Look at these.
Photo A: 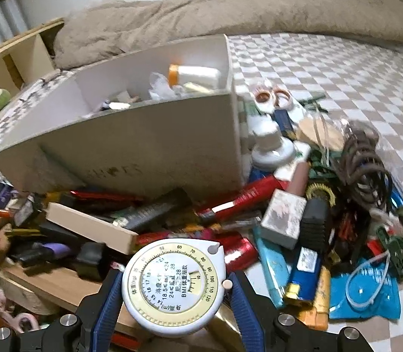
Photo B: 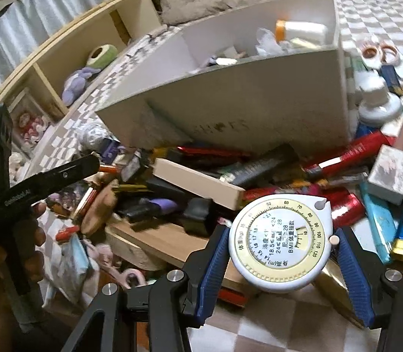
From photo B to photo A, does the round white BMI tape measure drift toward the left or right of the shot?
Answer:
Left.
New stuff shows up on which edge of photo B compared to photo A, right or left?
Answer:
Left.
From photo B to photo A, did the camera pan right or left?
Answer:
Right.
